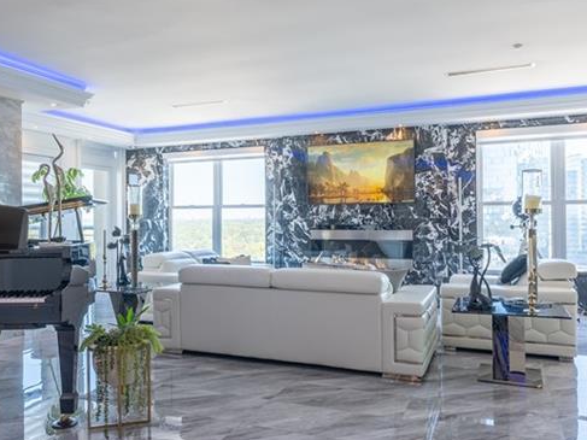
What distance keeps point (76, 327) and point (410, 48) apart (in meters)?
3.91

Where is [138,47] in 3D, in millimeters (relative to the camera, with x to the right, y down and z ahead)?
(-1401, -1528, 5272)

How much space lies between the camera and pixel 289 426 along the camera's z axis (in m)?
3.44

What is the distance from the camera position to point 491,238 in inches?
336

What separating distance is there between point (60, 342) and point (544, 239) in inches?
272

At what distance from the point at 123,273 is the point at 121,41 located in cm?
277

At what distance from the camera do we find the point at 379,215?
29.4ft

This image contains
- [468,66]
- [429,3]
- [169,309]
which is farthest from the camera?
[468,66]

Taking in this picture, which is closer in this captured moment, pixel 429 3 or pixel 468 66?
pixel 429 3

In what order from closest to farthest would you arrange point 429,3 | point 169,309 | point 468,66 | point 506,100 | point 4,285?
point 4,285 < point 429,3 < point 169,309 < point 468,66 < point 506,100

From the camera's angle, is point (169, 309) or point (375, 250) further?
point (375, 250)

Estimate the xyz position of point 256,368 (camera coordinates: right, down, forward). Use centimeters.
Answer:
(-32, 122, 482)

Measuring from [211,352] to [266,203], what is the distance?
487cm

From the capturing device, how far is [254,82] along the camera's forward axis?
682 cm

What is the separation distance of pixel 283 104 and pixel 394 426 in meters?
5.45

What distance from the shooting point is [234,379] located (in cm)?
448

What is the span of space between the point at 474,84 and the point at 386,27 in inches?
100.0

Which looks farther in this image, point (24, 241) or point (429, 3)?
point (429, 3)

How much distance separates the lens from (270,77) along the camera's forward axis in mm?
6616

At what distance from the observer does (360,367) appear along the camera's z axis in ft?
15.1

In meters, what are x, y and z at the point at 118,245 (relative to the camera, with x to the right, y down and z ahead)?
(-2.52, 0.37, 8.29)

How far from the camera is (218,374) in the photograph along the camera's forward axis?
15.1 feet

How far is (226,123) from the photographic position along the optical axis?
9.53 metres
